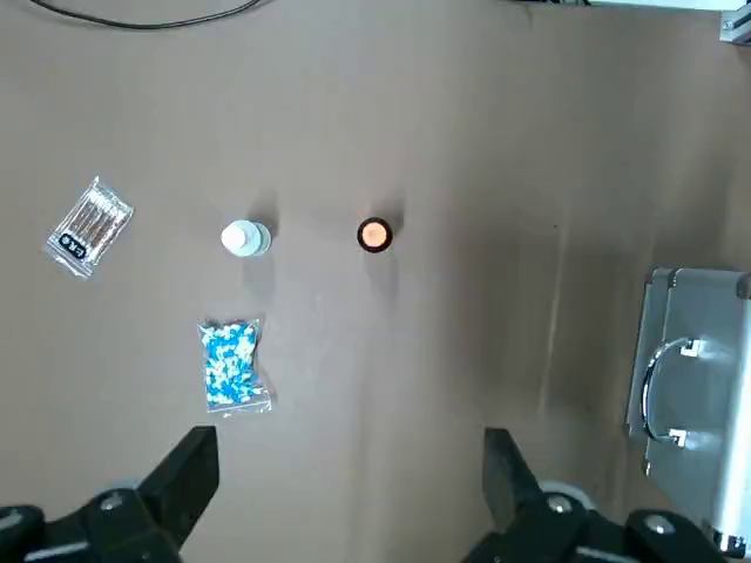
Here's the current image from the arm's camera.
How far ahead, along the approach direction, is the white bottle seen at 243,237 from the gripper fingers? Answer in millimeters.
403 millimeters
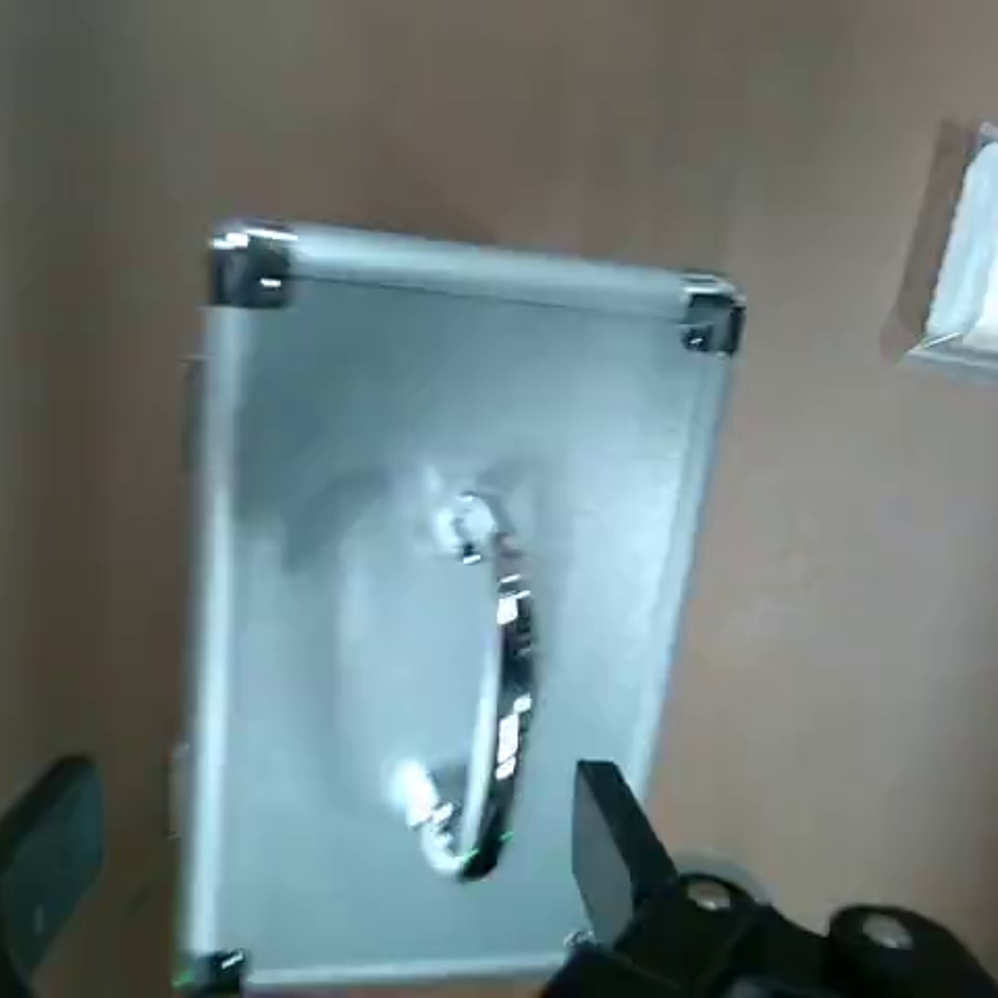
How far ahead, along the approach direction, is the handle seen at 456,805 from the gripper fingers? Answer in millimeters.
83 millimeters
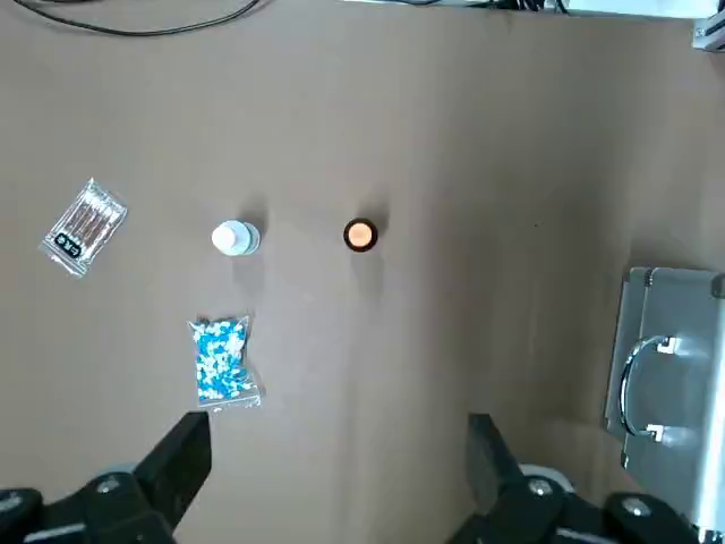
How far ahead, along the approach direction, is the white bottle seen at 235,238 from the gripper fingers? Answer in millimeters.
402 millimeters
